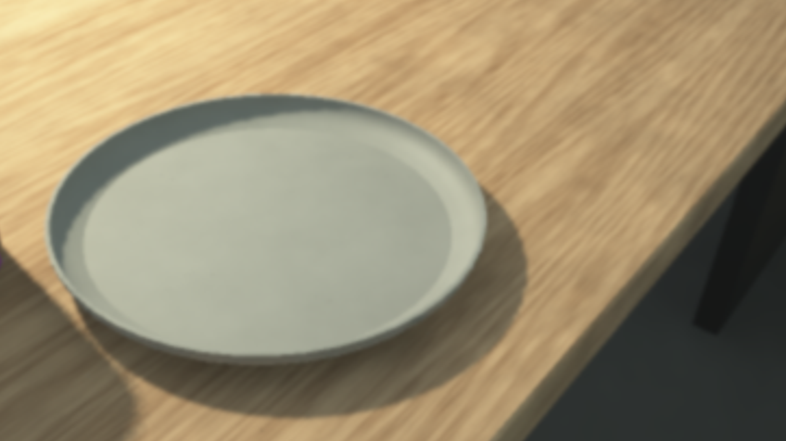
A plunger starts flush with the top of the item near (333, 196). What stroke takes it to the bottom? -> 15 millimetres
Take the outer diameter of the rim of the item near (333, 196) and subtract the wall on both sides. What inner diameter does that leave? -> 212 millimetres
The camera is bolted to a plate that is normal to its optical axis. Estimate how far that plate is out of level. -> 53 deg
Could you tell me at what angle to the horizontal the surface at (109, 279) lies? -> 0 deg
